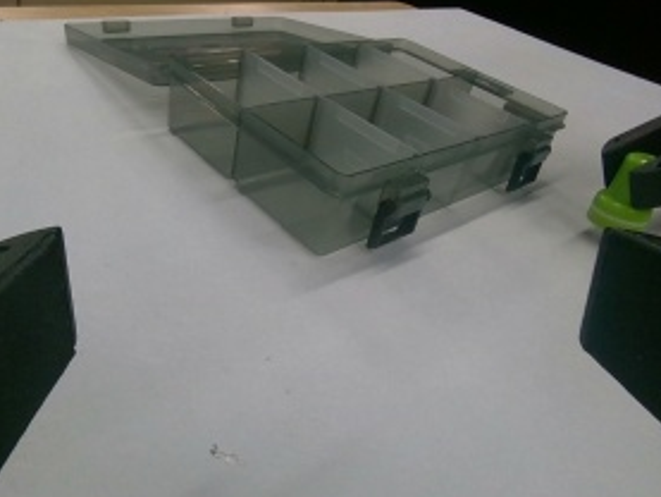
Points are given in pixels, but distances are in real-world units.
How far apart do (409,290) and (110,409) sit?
4.97 inches

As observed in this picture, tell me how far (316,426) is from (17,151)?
19.0cm

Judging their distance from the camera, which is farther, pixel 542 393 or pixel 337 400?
pixel 542 393

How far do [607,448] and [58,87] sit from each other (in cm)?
31.8

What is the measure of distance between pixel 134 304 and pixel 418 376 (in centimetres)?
10.3

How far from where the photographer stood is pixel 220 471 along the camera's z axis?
0.458 ft

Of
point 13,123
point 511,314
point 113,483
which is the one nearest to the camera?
point 113,483

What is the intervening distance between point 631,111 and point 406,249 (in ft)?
1.230

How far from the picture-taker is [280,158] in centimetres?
21.0

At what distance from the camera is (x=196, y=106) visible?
250 mm

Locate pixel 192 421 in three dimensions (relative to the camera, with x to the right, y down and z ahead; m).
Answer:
(-0.041, 0.051, 0.149)

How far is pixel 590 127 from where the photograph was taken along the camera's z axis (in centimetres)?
44.5

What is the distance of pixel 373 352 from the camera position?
189 millimetres

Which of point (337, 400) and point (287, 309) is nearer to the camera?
point (337, 400)

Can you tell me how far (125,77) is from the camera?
0.319 meters

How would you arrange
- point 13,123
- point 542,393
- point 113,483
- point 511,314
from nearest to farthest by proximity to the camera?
point 113,483 → point 542,393 → point 511,314 → point 13,123

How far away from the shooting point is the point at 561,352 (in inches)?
8.49

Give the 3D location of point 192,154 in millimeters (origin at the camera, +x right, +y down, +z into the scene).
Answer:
(-73, -49, 264)

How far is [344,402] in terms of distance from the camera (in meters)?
0.169

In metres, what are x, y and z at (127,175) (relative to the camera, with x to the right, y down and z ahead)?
(-0.096, -0.034, 0.236)

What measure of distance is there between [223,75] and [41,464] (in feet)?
0.726

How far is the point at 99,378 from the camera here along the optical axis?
151mm

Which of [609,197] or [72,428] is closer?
[72,428]
